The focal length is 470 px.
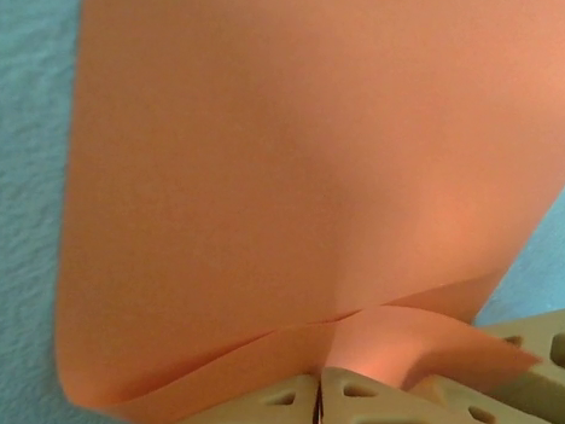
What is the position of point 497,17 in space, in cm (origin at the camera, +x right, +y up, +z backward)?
(3.2, 2.9, -6.8)

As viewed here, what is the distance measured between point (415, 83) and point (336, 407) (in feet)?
0.17

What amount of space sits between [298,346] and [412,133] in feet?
0.13

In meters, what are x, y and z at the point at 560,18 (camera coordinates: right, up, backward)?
(0.047, 0.033, -0.077)

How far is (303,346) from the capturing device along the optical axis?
8.3 cm

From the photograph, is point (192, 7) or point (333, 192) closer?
point (192, 7)

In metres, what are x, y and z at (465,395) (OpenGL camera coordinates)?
(0.038, -0.038, -0.093)

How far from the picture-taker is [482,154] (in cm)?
8.5

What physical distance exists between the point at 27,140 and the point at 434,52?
0.05 meters

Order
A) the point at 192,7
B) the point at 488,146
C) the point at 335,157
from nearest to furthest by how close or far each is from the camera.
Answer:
the point at 192,7 < the point at 335,157 < the point at 488,146

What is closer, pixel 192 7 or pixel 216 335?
pixel 192 7

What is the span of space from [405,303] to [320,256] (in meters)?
0.03

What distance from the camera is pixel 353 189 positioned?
0.07m

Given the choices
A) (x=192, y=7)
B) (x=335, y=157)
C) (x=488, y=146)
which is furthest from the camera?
(x=488, y=146)

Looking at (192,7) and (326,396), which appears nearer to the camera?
(192,7)

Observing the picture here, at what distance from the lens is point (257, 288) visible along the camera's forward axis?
7.0 centimetres

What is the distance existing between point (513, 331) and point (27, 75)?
0.357ft

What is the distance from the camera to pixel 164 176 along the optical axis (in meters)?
0.05

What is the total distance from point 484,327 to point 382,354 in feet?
0.09

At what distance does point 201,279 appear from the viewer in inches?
2.47

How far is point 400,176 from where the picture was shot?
0.07 metres

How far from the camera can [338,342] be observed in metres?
0.09

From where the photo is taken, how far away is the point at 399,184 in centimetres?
7.6
